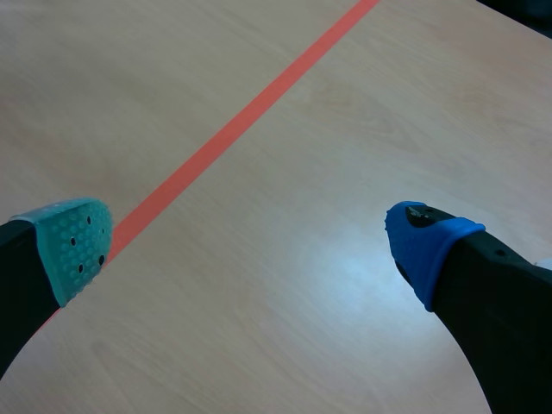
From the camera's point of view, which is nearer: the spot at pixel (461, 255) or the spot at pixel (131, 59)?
the spot at pixel (461, 255)
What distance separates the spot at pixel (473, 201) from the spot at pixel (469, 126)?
9.6 cm
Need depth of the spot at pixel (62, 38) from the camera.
37.5 cm
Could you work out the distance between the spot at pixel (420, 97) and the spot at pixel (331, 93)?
10.6 cm
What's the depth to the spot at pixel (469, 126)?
38.2 cm
